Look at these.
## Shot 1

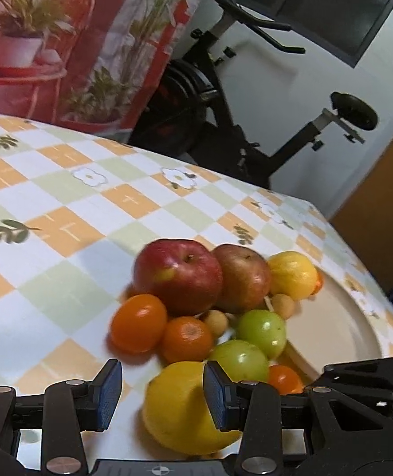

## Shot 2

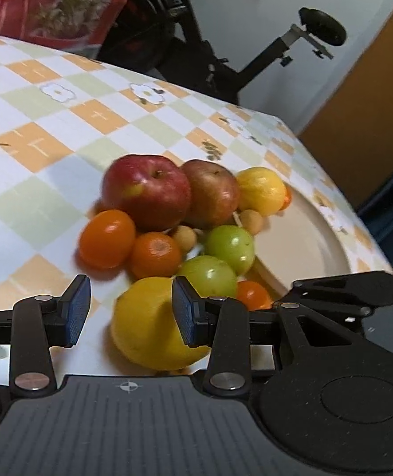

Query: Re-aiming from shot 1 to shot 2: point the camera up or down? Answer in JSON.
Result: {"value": "down"}
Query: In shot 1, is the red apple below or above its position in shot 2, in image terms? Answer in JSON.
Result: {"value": "below"}
